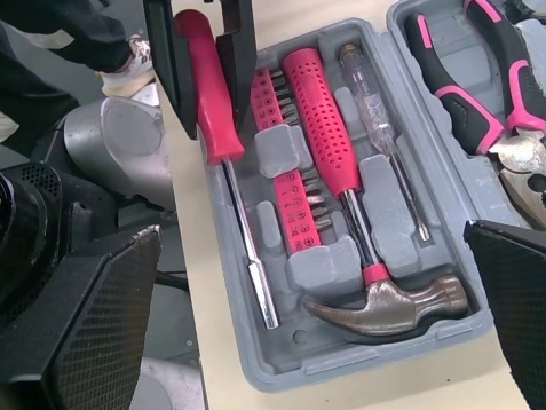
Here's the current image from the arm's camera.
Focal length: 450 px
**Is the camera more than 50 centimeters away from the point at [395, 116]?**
No

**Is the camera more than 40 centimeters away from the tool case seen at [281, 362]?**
No

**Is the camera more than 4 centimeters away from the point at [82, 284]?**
Yes

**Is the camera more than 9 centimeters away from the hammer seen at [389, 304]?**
Yes

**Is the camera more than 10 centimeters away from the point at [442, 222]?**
Yes

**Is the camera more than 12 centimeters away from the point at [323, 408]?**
Yes

